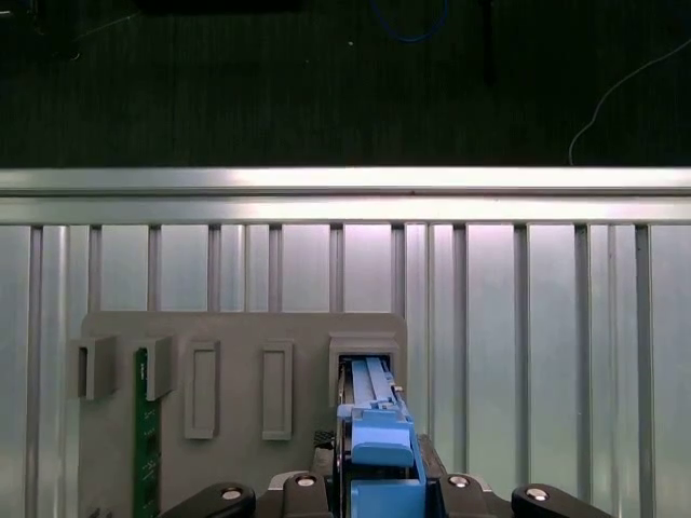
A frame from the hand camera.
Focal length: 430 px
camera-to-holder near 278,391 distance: 258 millimetres.
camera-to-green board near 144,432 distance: 249 millimetres.
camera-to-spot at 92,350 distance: 246 millimetres.
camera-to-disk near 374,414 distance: 138 millimetres.
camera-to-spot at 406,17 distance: 1102 millimetres.
